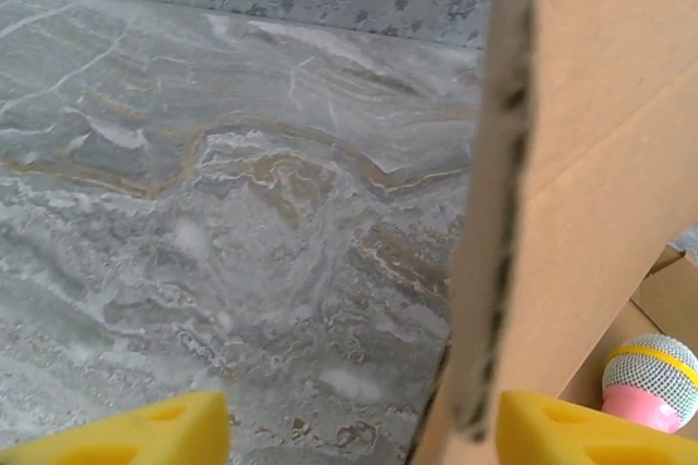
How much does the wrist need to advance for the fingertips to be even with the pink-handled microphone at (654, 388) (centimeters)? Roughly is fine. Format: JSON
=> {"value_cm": 14}
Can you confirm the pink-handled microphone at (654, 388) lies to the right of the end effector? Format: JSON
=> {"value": true}
